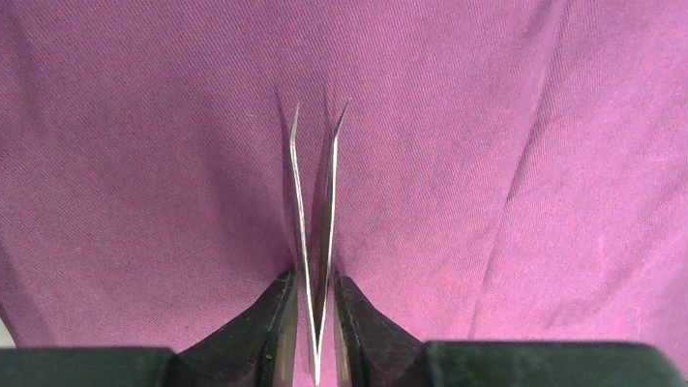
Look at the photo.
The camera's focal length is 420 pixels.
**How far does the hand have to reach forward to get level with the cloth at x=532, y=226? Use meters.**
0.029 m

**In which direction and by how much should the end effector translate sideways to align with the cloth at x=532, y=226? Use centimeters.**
8.9 cm to the right

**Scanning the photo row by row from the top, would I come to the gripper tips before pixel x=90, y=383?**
yes

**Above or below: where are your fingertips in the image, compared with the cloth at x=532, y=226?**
below

